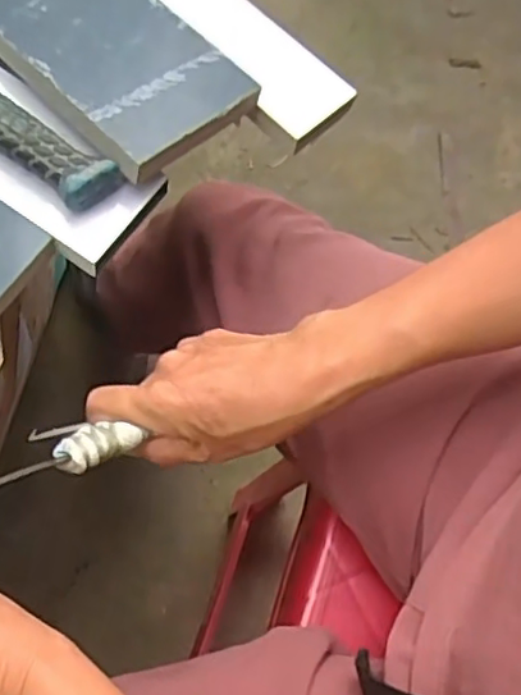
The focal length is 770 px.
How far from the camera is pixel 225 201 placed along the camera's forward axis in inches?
23.38

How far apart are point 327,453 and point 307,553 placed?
0.334ft

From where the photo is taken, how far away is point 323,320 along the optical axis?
15.32 inches

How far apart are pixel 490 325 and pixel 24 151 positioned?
250 mm

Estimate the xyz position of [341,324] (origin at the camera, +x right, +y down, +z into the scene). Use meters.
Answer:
(0.037, -0.011, 0.383)

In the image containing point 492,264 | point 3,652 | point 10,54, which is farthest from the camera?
point 10,54

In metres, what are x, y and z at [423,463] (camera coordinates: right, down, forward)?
(0.088, 0.065, 0.445)

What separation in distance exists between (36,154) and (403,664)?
314 mm

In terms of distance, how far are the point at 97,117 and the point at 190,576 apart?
0.66m

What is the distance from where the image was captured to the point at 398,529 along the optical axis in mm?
448

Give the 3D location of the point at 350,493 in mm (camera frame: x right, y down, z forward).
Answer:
(49, 84, 455)

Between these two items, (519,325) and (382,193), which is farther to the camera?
(382,193)

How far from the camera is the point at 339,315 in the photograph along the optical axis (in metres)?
0.39

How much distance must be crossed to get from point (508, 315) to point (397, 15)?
45.80 inches

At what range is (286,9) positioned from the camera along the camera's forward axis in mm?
1341

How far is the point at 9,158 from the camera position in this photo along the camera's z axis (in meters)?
0.40

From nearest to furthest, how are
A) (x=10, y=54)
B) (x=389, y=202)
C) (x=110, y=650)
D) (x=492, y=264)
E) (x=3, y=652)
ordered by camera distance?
1. (x=3, y=652)
2. (x=492, y=264)
3. (x=10, y=54)
4. (x=110, y=650)
5. (x=389, y=202)

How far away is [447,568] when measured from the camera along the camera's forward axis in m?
0.39

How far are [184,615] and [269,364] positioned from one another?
0.61 metres

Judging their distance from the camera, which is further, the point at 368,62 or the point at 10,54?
the point at 368,62

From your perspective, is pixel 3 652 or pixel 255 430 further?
pixel 255 430

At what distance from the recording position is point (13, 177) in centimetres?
40.5

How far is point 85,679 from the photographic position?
0.32m
